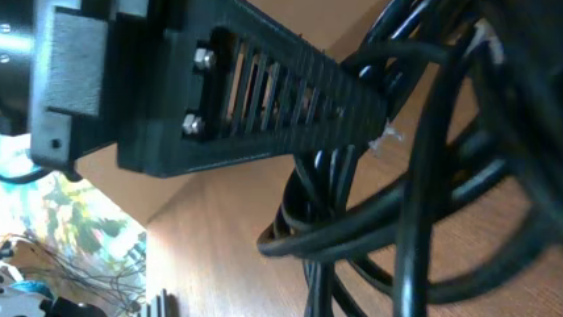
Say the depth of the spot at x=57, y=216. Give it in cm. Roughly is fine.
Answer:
228
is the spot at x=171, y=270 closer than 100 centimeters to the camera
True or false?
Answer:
true
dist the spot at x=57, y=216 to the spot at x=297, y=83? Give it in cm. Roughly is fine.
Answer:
251
